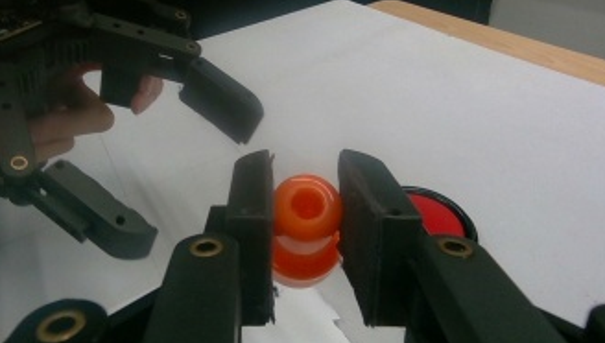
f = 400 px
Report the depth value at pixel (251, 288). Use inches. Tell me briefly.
Somewhere near 3.0 inches.
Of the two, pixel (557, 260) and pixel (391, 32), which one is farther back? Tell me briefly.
Pixel (391, 32) is deeper.
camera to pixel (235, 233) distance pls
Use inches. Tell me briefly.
Pixel (235, 233) sits about 2.9 inches away.
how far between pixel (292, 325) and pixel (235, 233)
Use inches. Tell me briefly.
Roughly 5.7 inches.
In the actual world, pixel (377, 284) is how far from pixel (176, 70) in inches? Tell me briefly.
Straight line: 5.6 inches.
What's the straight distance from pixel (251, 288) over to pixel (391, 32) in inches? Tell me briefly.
They're about 18.3 inches apart.
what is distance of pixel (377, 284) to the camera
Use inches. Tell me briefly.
The depth is 3.1 inches.
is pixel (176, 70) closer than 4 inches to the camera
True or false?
False.
